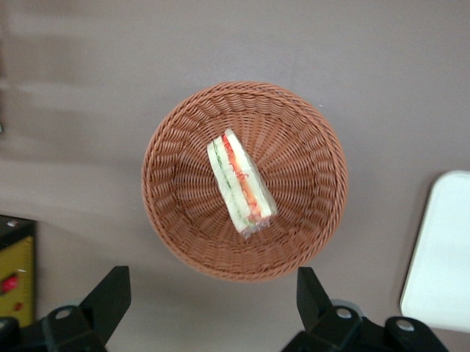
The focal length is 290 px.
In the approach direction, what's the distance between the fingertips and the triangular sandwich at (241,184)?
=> 19.8cm forward.
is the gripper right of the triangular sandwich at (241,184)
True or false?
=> false
